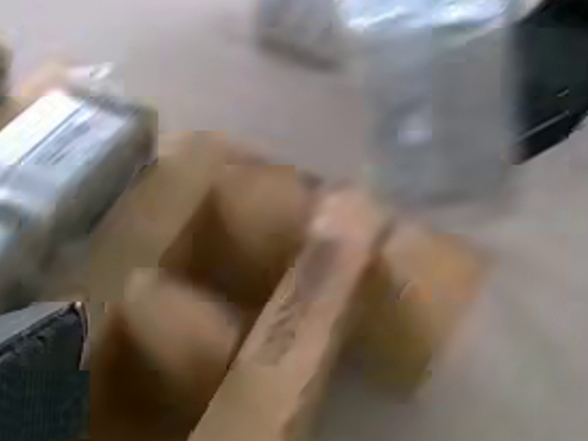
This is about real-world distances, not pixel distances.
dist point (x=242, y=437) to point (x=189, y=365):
2.2 cm
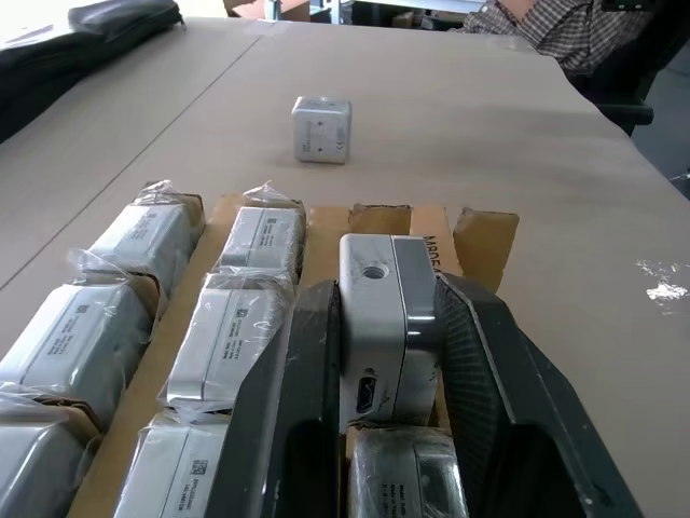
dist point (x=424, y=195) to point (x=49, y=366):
22.1 cm
